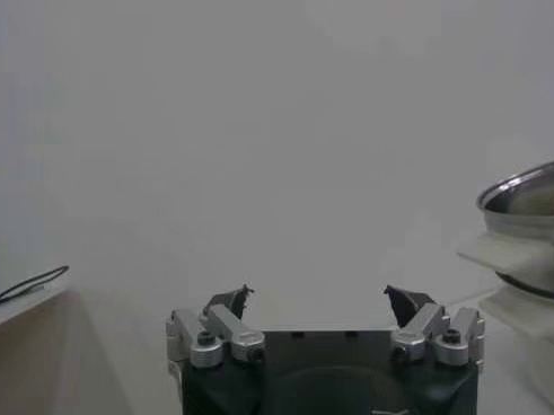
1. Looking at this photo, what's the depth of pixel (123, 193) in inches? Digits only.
26.4
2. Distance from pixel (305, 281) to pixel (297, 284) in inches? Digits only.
0.6
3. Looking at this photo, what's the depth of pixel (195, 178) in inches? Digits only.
26.0
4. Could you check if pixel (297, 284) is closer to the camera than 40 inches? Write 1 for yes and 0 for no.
1
